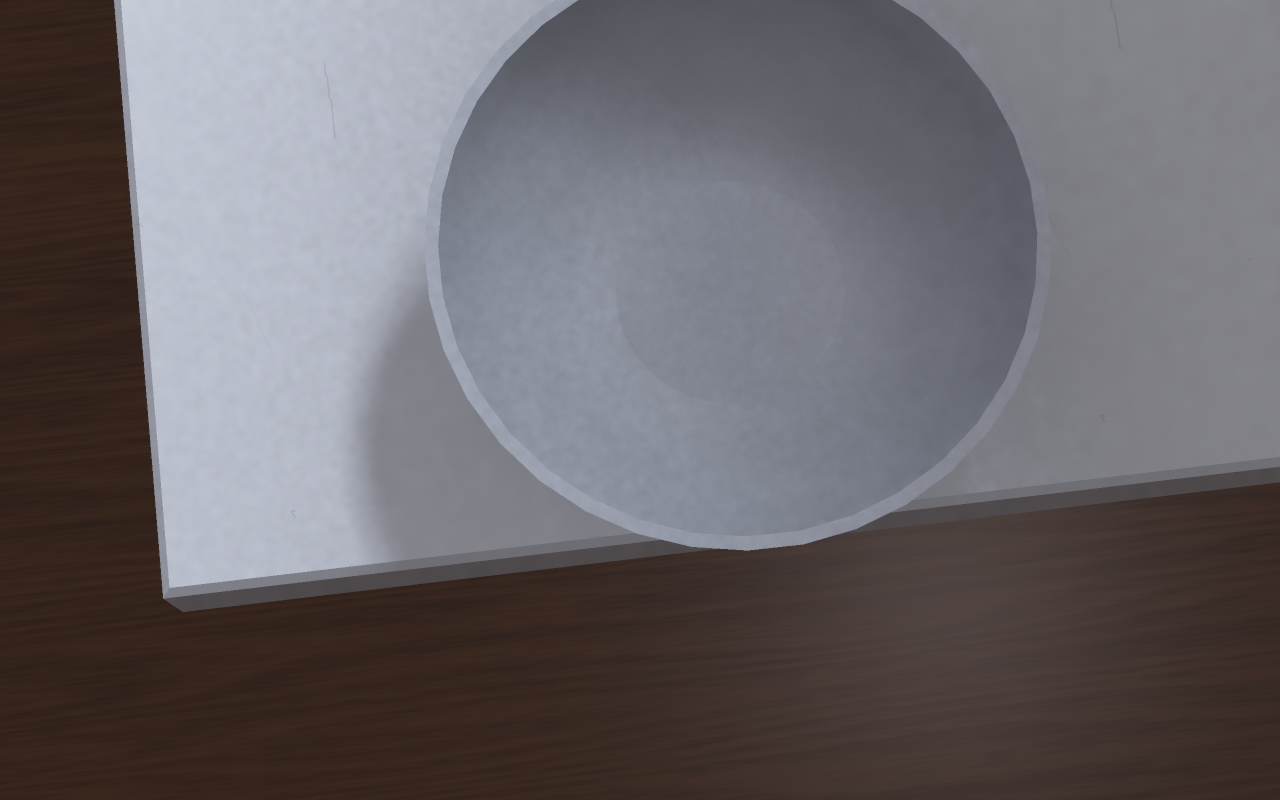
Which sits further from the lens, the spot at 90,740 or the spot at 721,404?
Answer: spot at 90,740
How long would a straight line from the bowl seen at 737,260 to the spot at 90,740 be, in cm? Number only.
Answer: 70.2
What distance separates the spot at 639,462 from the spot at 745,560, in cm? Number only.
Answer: 65.6
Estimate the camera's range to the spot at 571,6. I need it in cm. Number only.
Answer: 55.7
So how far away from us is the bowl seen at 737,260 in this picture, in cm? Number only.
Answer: 59.3
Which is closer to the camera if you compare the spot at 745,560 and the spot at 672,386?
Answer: spot at 672,386
